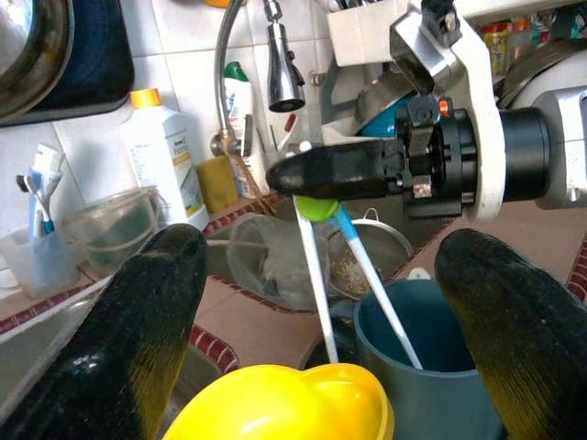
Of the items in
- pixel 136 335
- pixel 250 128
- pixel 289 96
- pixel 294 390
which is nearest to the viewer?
pixel 136 335

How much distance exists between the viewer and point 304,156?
0.203 metres

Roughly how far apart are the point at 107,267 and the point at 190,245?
18.00 inches

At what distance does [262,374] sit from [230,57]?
626 mm

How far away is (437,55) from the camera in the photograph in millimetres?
175

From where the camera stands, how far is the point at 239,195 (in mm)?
734

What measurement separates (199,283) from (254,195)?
2.030 ft

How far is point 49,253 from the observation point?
46.6cm

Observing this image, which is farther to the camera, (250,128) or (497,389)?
(250,128)

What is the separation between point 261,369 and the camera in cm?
21.0

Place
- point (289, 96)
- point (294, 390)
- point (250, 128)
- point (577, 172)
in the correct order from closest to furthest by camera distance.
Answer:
1. point (577, 172)
2. point (294, 390)
3. point (289, 96)
4. point (250, 128)

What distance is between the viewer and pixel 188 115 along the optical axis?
0.643 m

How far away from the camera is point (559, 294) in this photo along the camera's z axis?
66mm

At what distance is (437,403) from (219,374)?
0.698 ft

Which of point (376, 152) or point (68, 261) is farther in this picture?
point (68, 261)

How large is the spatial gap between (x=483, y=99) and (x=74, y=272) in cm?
52.2

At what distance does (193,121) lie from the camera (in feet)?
2.146

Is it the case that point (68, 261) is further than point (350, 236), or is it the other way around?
point (68, 261)

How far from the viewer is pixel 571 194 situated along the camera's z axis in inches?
6.23

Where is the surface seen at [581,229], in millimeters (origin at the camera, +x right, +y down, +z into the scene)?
(356, 14, 456)

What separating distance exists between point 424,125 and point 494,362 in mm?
110

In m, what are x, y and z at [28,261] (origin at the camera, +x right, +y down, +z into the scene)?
(-0.331, 0.054, 0.455)

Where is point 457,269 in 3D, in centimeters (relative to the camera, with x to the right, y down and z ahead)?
(4.0, 1.3, 9.1)
